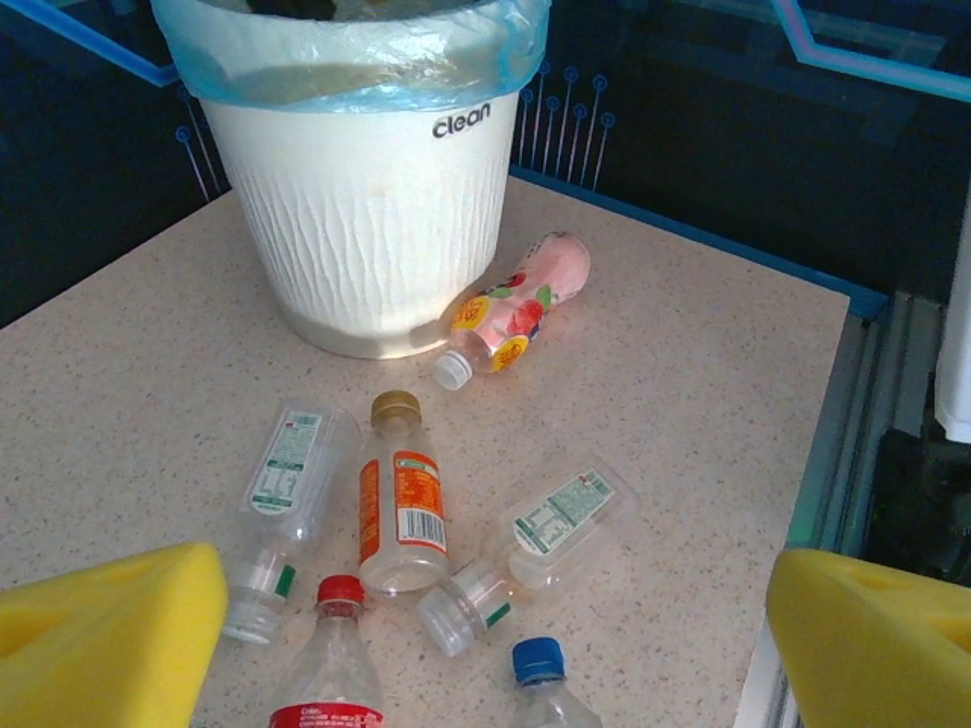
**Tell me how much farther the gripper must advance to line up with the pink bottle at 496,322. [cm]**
40.1 centimetres.

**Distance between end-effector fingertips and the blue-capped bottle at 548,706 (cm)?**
30.2 centimetres.

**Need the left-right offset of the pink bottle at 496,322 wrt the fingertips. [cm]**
Right by 0.1 centimetres.

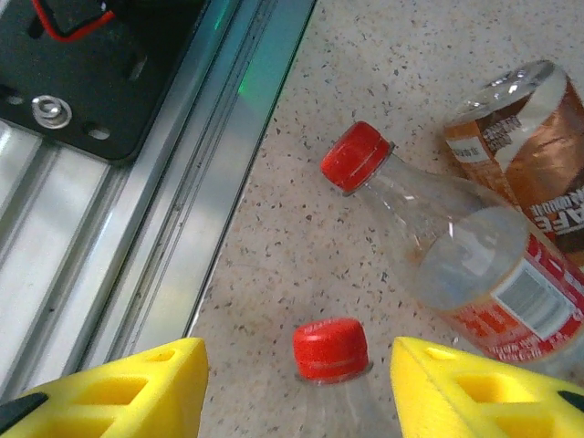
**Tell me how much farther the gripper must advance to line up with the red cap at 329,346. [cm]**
3.3 centimetres.

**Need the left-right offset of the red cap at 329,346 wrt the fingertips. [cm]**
Right by 1.2 centimetres.

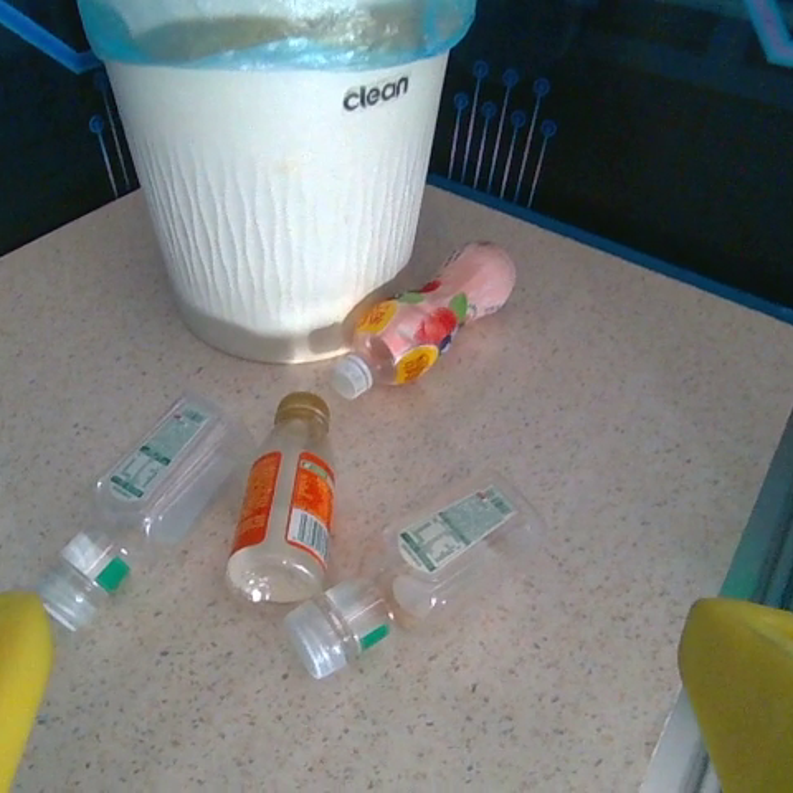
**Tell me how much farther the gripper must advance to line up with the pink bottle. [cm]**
40.1 centimetres.

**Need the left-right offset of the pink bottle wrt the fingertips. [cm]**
Right by 3.0 centimetres.

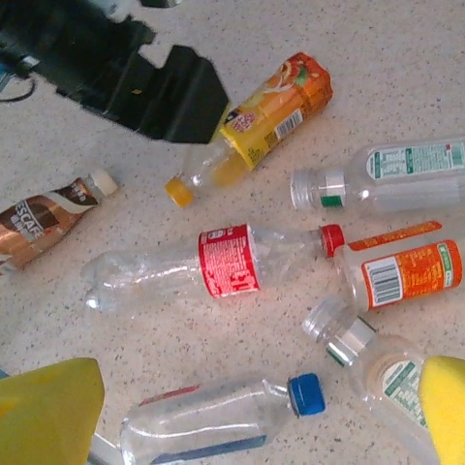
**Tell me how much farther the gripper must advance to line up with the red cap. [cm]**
23.3 centimetres.

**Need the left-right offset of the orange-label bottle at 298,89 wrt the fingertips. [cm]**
Right by 4.1 centimetres.

